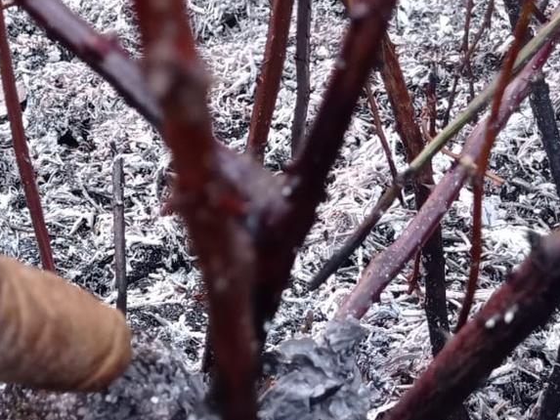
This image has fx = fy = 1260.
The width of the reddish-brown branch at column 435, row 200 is 0.7cm.
